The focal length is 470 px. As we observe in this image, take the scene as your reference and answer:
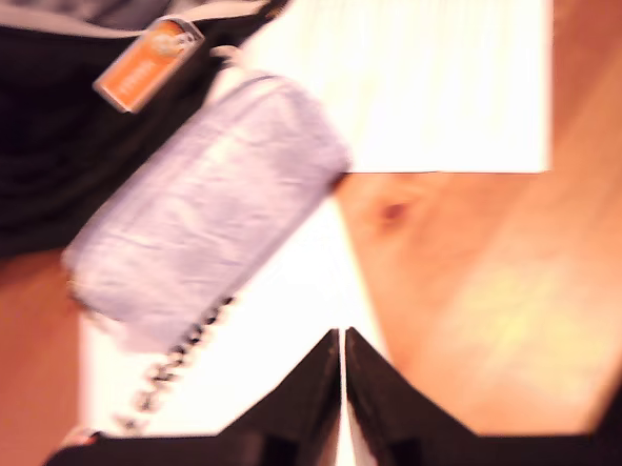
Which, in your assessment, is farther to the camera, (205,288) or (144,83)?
(144,83)

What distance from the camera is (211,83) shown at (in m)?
0.426

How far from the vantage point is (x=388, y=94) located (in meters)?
0.363

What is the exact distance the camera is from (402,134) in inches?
13.51

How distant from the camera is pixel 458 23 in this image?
1.213 ft

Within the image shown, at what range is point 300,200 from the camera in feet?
1.032

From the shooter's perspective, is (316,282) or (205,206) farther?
(316,282)

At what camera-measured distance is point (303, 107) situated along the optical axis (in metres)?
0.292

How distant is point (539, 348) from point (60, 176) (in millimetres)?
373

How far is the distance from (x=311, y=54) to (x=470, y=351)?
278 millimetres

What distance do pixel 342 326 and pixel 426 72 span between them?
20.3 centimetres

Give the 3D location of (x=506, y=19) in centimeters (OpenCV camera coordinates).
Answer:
(14.7, -16.0, 35.6)

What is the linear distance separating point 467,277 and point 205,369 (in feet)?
0.583

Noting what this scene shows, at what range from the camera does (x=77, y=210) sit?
39.0cm

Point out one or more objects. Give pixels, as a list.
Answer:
- blurred beaded chain [177,360]

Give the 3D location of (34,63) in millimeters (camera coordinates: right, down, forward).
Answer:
(-227, -139, 402)

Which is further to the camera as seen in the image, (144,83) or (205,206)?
(144,83)

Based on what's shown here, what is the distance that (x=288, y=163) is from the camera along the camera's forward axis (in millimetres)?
297
